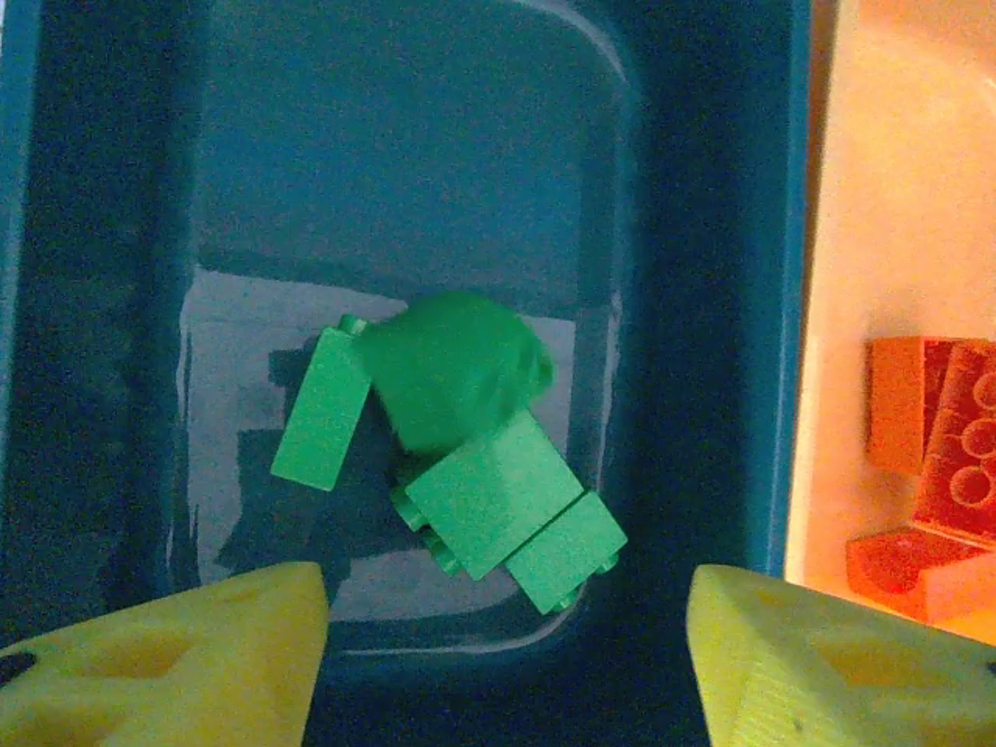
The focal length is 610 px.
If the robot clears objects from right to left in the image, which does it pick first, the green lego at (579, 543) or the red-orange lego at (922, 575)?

The red-orange lego

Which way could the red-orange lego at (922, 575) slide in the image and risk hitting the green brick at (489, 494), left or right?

Left

